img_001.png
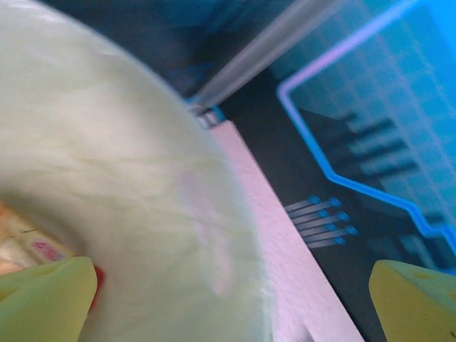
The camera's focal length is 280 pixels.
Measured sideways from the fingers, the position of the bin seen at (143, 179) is 7.0 centimetres to the left.
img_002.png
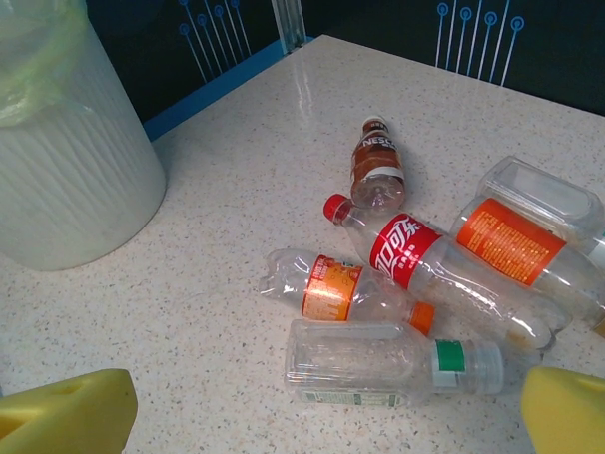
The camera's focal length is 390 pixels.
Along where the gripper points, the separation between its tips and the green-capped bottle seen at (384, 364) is 15.7 centimetres.
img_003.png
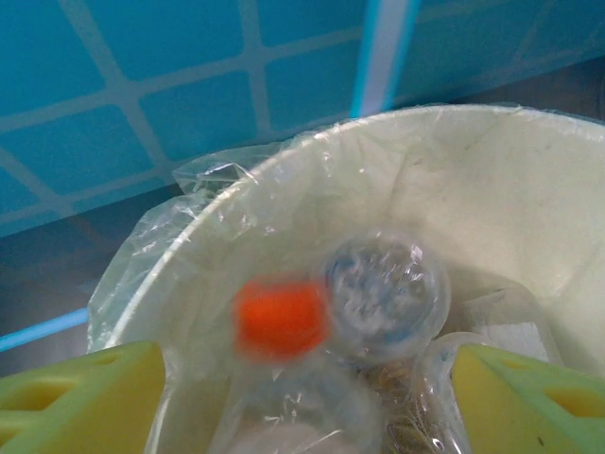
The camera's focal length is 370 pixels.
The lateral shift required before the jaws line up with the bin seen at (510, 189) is 10.1 centimetres to the right.
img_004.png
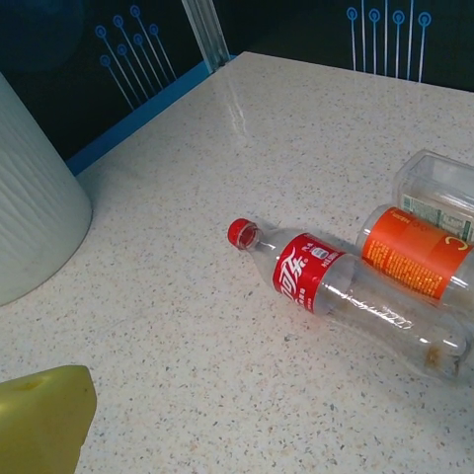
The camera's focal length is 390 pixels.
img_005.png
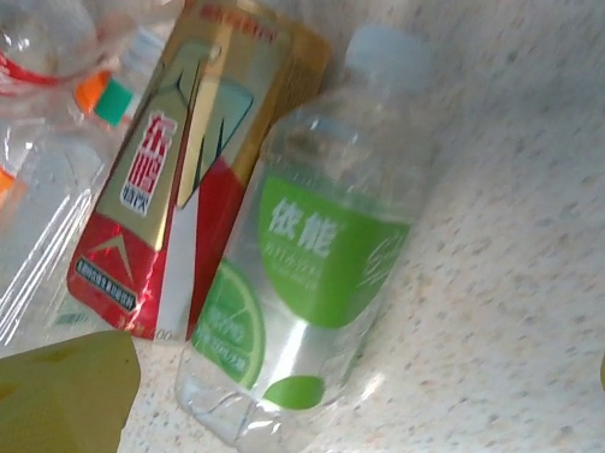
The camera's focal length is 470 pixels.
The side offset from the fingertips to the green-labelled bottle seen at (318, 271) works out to 1.6 centimetres to the left.
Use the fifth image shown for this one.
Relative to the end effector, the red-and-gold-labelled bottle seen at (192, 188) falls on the left.
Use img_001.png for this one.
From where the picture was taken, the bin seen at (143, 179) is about 21.8 centimetres away.
